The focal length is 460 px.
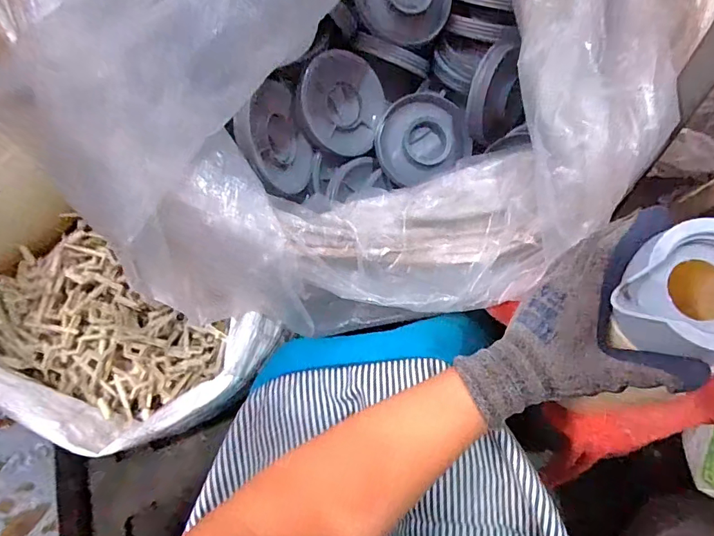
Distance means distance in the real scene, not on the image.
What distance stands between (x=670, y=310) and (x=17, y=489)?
91.7cm

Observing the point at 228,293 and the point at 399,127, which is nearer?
the point at 228,293

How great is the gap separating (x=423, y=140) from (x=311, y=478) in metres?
0.502

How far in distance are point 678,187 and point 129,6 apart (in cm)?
98.5

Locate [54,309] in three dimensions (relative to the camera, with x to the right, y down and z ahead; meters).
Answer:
(-0.357, 0.050, 0.591)

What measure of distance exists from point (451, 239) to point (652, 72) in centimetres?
25.2

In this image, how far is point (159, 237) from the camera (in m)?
0.462

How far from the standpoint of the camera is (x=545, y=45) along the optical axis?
44.9cm

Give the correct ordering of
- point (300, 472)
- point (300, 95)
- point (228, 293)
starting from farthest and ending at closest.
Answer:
point (300, 95), point (228, 293), point (300, 472)

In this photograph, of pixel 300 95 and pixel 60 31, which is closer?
pixel 60 31

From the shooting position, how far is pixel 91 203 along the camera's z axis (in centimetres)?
46.6

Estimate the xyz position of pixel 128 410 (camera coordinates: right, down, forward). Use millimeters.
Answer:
(-265, 167, 571)

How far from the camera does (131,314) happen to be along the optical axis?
602mm

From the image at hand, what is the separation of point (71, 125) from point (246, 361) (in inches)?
11.18

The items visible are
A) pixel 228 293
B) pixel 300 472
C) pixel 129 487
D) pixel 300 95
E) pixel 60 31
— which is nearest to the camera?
pixel 300 472

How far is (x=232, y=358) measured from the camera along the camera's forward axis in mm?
521

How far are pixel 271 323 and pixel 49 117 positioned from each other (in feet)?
0.961

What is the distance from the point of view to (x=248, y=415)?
0.465 meters

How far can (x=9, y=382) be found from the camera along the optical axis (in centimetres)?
52.7

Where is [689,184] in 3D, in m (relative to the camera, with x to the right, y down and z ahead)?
(0.681, -0.171, 0.876)

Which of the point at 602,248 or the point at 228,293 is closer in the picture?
the point at 602,248

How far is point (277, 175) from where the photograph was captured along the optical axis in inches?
23.38

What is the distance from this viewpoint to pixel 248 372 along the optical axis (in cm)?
54.7
